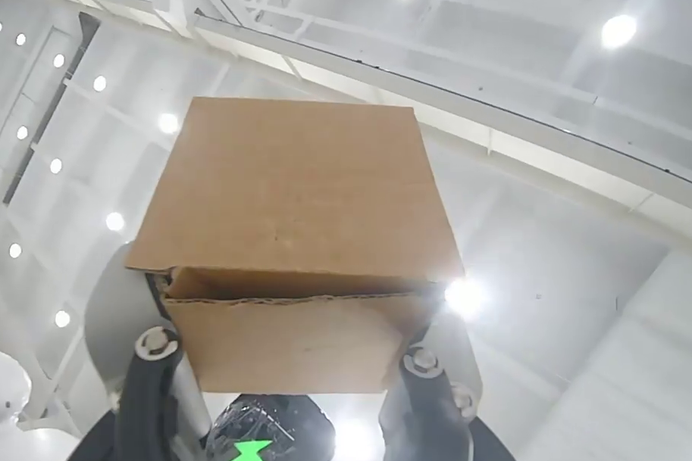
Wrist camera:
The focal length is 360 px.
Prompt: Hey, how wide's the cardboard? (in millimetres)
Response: Close to 83 millimetres.

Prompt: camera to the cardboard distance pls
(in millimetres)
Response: That's 96 millimetres.

